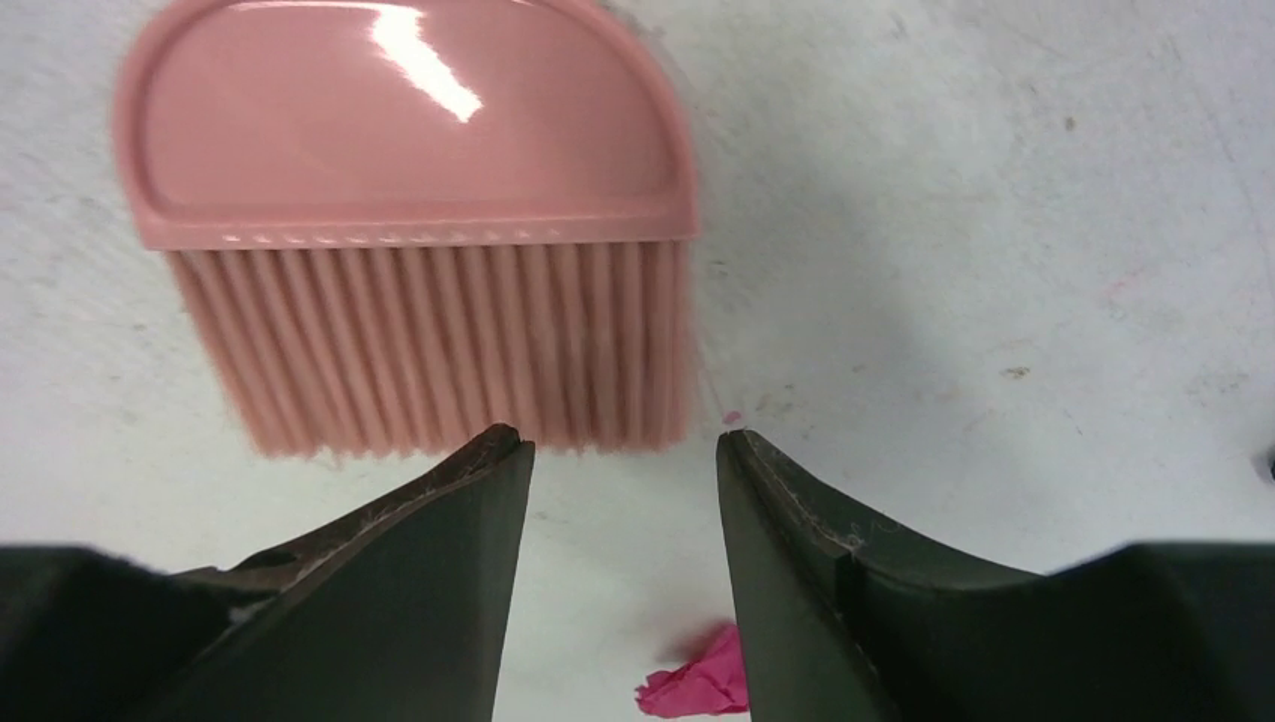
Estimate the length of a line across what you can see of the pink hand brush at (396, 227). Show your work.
Real size ≈ 12.1 cm
Endpoints: (139, 227), (696, 227)
Apparent size = 696 - 139 = 557 px
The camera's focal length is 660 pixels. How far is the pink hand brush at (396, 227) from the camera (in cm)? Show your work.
Depth = focal length * real size / apparent size = 660 * 12.1 / 557 = 14.3 cm
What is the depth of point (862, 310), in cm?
16.0
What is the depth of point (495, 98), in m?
0.13
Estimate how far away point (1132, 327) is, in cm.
16.2
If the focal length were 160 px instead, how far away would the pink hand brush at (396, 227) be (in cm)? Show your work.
Depth = focal length * real size / apparent size = 160 * 12.1 / 557 = 3.5 cm
